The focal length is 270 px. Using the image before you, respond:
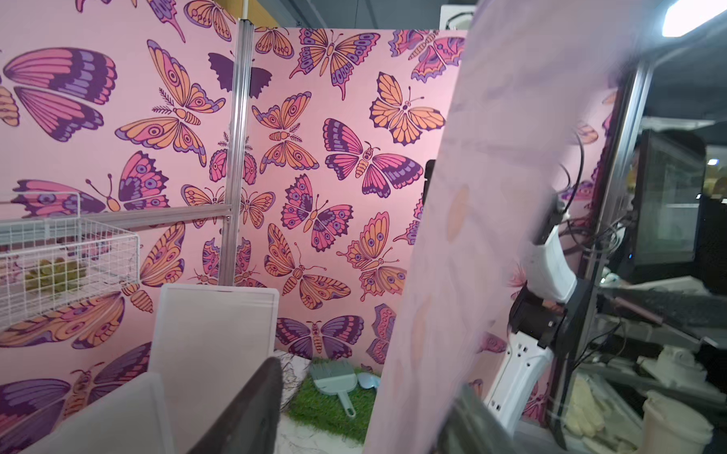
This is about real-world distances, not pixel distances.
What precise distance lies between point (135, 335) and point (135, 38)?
637mm

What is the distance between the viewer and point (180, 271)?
2.466ft

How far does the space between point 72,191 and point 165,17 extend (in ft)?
1.367

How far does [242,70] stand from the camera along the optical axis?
2.688ft

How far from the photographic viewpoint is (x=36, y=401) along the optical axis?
1.614 feet

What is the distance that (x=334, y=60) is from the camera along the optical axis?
77.2 cm

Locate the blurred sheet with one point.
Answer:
[486,192]

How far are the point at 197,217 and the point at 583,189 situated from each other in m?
0.981

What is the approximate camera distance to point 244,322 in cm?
56.4

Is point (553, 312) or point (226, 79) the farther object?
point (226, 79)

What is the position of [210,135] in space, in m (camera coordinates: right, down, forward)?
(-0.444, -0.248, 0.773)

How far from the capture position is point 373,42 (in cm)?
74.1

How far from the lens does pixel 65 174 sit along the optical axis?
0.483 metres

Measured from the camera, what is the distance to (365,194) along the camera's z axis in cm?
78.9

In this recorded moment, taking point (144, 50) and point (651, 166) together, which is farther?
point (144, 50)

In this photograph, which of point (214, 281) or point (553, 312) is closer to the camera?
point (553, 312)

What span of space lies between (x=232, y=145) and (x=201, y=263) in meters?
0.353

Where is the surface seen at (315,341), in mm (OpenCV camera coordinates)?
(-154, 341, 875)
